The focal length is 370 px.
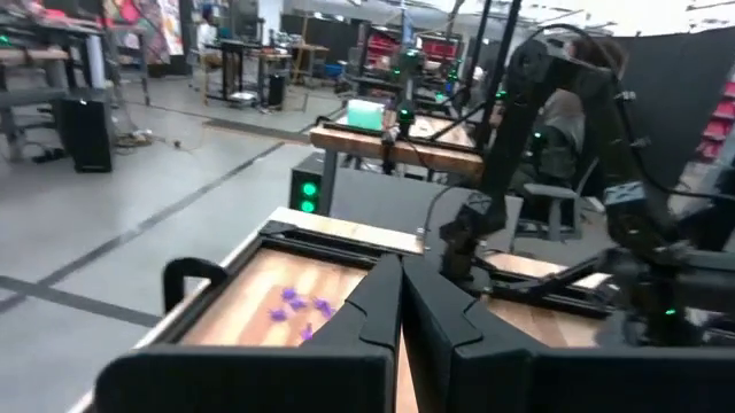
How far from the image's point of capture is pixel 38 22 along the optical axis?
3.136 m

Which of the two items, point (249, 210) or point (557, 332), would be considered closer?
point (557, 332)

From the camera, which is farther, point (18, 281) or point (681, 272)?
point (18, 281)

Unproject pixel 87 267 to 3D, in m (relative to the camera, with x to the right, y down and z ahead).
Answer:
(-1.449, 0.301, 1.891)

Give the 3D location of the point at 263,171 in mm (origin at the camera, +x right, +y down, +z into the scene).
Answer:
(-994, -356, 3481)

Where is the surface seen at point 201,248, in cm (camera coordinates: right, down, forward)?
(-100.0, 23.1, 220.2)

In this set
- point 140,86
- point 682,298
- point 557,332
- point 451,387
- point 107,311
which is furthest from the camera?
point 140,86

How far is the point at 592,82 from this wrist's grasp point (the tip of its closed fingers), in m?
0.476

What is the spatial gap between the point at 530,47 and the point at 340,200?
124.5cm

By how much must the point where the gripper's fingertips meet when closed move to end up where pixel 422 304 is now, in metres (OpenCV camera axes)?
(0.001, 0.000, -0.033)

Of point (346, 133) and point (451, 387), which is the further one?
point (346, 133)

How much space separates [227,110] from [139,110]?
1.084m

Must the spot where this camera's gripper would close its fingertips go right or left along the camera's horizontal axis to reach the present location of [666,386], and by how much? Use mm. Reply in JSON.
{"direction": "right", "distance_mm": 19}

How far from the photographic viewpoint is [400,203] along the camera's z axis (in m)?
1.605

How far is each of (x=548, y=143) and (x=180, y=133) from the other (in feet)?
12.645

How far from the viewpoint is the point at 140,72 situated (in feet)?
17.516

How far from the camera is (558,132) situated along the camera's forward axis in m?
1.676

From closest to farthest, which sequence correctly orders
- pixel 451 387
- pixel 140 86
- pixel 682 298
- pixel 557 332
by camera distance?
pixel 451 387 < pixel 682 298 < pixel 557 332 < pixel 140 86

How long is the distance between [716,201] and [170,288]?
2.693 ft

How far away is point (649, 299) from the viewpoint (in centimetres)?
45.4

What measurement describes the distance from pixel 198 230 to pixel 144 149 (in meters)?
1.764

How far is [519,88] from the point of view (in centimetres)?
52.5

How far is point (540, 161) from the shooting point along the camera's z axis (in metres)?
1.744

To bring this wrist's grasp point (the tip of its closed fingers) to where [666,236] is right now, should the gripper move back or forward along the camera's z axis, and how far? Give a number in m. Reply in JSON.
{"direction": "forward", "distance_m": 0.314}

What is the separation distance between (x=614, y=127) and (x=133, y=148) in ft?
13.399

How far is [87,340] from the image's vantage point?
1.483 m

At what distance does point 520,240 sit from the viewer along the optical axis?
1.847 meters
